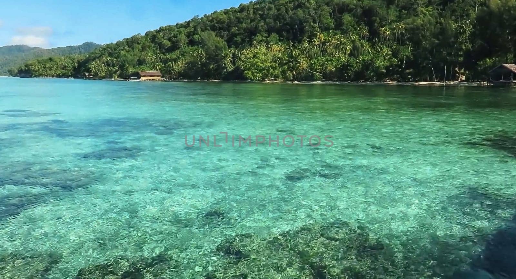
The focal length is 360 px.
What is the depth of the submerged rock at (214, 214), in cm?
621.5
